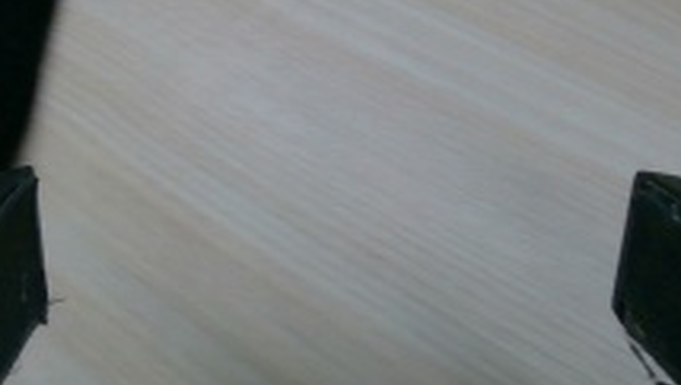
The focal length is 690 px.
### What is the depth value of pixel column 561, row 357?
13 cm

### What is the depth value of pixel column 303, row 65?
16 cm

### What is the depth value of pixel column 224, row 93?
16 cm

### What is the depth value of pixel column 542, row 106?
16 cm

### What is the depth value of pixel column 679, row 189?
9 cm

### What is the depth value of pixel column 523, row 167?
15 cm

